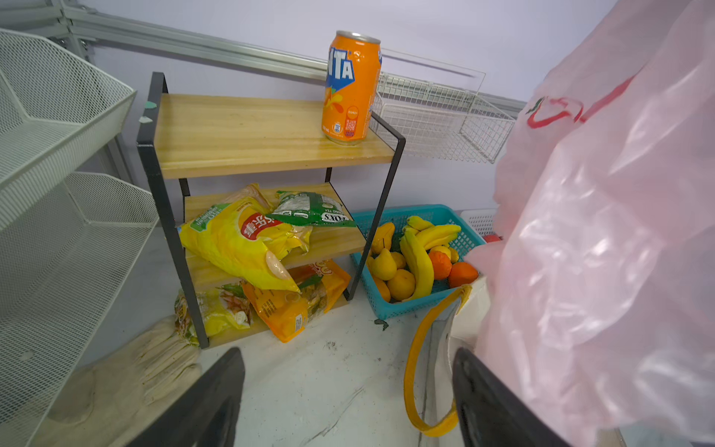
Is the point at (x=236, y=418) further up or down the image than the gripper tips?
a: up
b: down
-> b
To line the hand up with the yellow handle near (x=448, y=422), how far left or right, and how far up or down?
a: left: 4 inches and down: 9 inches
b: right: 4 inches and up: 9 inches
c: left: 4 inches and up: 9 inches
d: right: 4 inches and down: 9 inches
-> d
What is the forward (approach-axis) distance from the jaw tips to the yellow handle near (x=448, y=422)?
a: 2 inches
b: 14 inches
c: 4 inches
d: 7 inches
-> c
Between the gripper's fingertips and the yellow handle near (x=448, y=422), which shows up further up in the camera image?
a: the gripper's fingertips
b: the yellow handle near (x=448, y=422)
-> a
